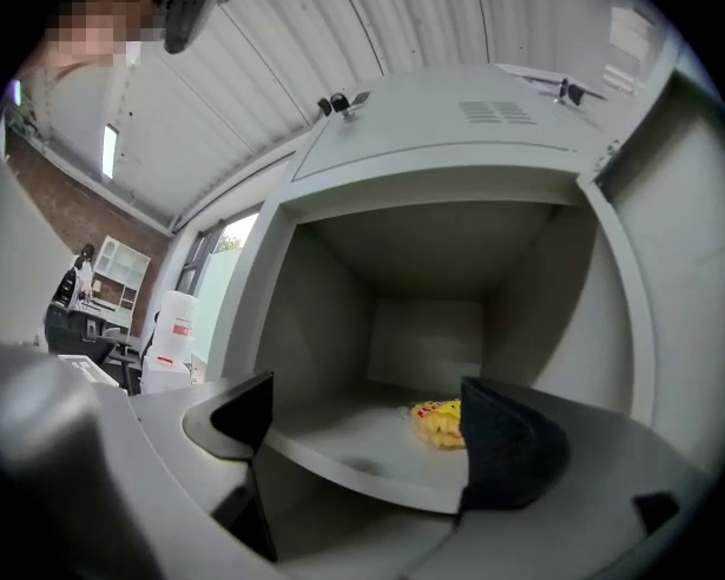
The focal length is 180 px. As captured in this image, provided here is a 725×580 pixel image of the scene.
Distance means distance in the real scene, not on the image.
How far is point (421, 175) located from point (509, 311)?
0.868ft

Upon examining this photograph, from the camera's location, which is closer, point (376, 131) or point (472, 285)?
point (376, 131)

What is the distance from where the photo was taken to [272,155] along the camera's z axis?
128.8cm

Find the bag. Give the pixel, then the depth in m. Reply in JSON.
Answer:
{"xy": [439, 423], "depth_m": 0.150}

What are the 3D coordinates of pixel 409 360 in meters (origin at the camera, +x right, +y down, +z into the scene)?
(0.122, 0.181, 0.434)

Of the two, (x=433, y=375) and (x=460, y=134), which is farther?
(x=433, y=375)

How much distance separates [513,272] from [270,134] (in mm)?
1933

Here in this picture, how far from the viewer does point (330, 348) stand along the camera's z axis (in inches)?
11.57

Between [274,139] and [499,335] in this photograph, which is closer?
[499,335]

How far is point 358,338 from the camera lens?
40.0 centimetres

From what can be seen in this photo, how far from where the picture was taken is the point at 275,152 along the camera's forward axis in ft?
4.141

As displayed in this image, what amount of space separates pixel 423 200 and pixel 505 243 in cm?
13.0

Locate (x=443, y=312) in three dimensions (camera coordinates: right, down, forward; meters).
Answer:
(0.212, 0.060, 0.438)

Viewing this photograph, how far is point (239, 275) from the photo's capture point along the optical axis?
0.137m

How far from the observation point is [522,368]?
0.571 ft

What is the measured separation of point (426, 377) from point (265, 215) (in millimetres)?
461

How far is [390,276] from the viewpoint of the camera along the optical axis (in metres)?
0.350

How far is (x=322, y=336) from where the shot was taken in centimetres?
27.2
